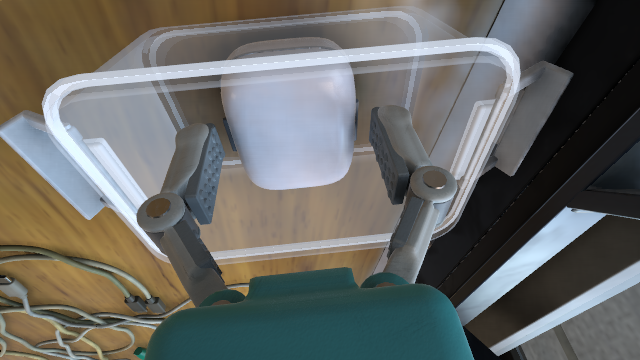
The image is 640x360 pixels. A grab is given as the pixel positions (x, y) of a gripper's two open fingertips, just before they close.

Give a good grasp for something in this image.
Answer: [[315, 224], [530, 128]]

